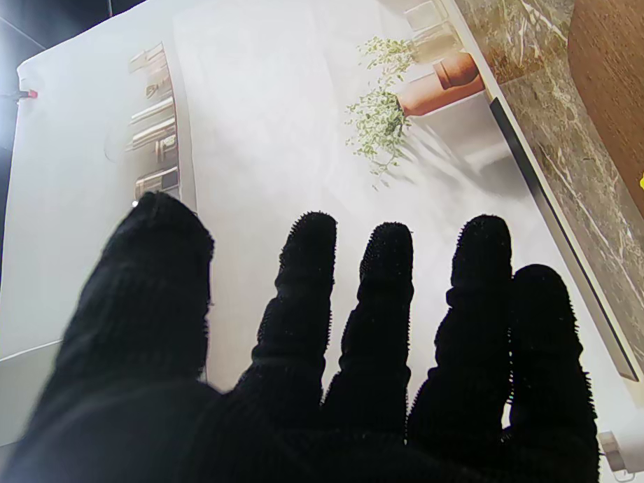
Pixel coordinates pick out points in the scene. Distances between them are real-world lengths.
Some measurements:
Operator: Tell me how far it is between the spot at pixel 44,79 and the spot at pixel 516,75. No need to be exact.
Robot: around 135cm
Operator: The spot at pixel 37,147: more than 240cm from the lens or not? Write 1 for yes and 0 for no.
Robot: 0
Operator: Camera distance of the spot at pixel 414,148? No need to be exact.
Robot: around 71cm
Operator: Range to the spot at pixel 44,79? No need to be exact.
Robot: around 120cm
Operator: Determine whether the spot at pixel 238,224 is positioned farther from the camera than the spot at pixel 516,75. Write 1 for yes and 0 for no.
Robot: 1
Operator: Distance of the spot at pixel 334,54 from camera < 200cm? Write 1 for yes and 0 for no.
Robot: 1
